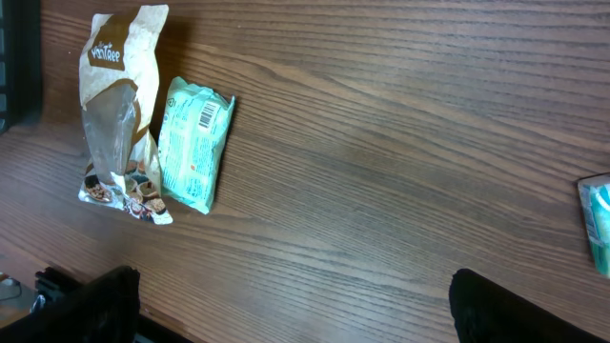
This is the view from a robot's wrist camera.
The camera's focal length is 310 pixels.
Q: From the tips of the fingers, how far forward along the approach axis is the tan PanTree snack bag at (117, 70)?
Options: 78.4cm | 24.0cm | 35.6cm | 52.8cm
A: 24.0cm
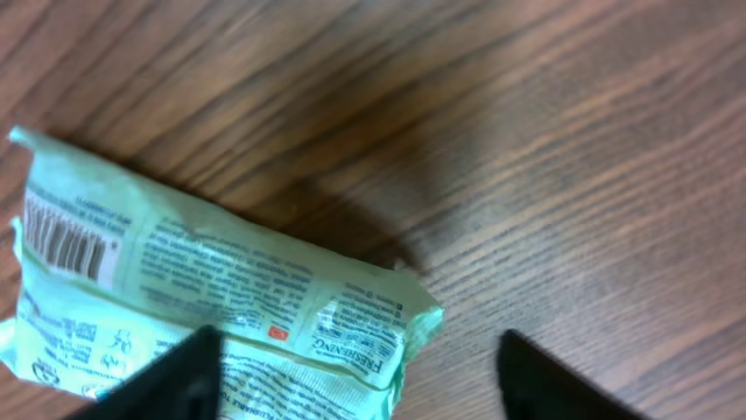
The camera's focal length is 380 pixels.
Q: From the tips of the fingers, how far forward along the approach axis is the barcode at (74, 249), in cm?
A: 1.2cm
